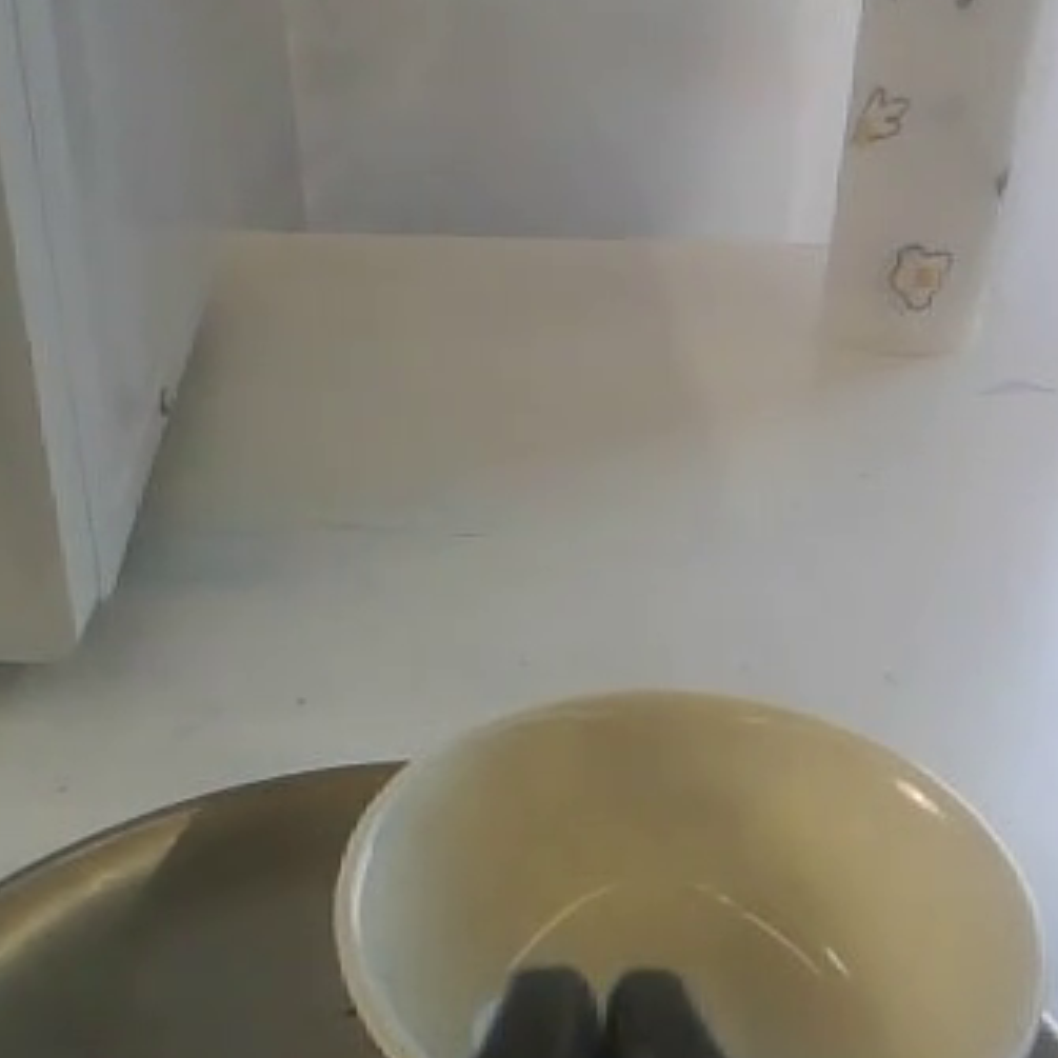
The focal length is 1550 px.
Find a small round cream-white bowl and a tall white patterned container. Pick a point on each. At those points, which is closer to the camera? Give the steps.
Small round cream-white bowl: at (696, 923), depth: about 31.8 cm
Tall white patterned container: at (936, 165), depth: about 56.2 cm
Comparison: 31.8 < 56.2
Answer: small round cream-white bowl
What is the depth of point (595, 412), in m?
0.558
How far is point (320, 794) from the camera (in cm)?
35.4
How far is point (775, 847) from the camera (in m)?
0.314
